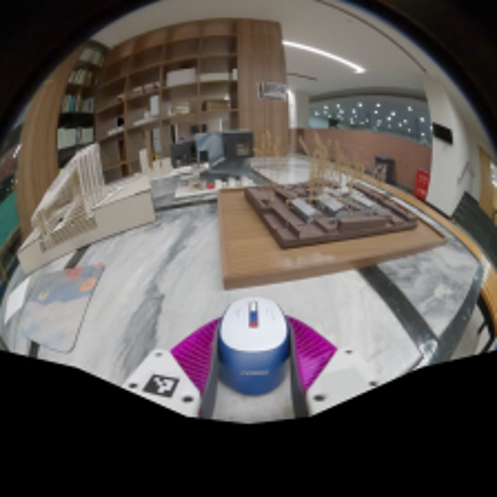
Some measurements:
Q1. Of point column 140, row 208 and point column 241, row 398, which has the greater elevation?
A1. point column 140, row 208

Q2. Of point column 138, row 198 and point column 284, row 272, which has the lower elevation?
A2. point column 284, row 272

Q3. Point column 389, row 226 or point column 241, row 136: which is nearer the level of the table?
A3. point column 389, row 226

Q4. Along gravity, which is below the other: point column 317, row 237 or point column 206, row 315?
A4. point column 206, row 315

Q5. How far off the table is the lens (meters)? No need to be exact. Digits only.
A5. 0.18

